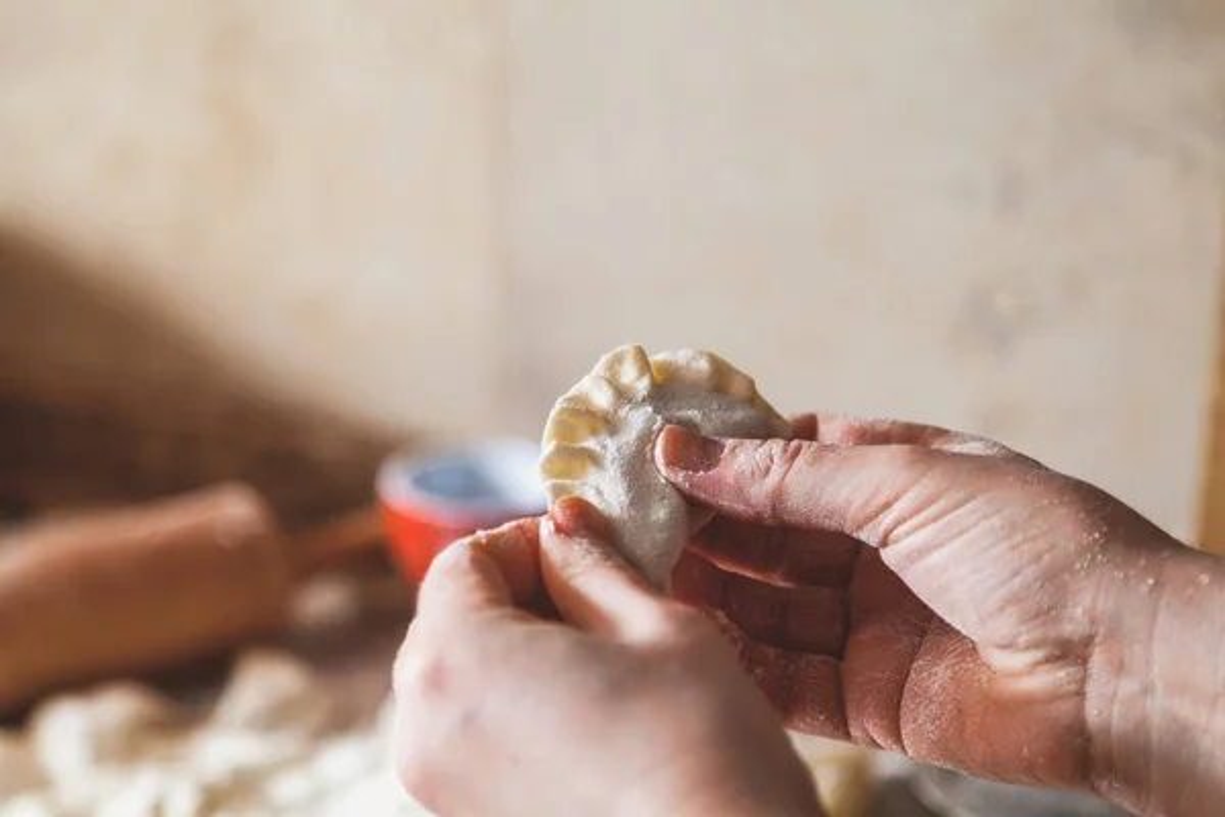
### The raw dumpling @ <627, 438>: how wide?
From the image, the width of the raw dumpling @ <627, 438> is estimated at 4.8 centimetres.

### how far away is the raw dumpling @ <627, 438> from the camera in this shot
Measured from the camera, the raw dumpling @ <627, 438> is 52.5 centimetres away.

